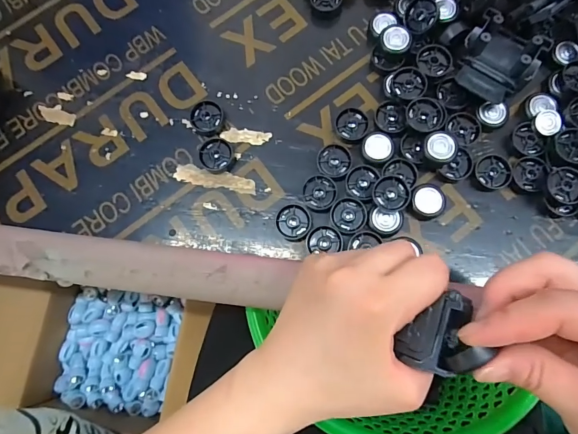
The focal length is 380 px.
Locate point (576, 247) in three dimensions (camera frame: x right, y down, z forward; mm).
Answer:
(193, 20, 247)

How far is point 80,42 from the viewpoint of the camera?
11.98 inches

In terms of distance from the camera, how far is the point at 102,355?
850 millimetres

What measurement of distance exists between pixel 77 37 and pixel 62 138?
0.277ft

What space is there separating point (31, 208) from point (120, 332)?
65.8cm

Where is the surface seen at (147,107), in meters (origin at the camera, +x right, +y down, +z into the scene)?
(-0.106, -0.082, 0.291)

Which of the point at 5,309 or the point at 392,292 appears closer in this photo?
the point at 392,292

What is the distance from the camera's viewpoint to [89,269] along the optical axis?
0.851 ft

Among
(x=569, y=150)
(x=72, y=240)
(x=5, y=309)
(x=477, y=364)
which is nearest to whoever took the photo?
(x=477, y=364)

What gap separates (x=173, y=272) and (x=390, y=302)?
0.474 ft

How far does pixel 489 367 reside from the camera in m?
0.165

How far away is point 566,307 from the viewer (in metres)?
0.153

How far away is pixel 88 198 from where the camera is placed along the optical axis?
0.917 feet

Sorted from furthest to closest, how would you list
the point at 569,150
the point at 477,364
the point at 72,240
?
the point at 72,240 → the point at 569,150 → the point at 477,364

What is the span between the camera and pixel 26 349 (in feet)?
2.630

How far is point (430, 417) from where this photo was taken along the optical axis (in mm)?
311

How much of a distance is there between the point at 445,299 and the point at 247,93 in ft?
0.660

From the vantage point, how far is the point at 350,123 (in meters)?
0.266

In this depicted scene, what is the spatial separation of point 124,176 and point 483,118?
0.260 m

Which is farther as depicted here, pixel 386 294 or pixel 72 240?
pixel 72 240

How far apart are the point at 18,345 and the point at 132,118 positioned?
74.4 centimetres

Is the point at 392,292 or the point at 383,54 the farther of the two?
the point at 383,54

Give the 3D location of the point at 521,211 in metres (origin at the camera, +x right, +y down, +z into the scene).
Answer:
(0.161, -0.004, 0.256)
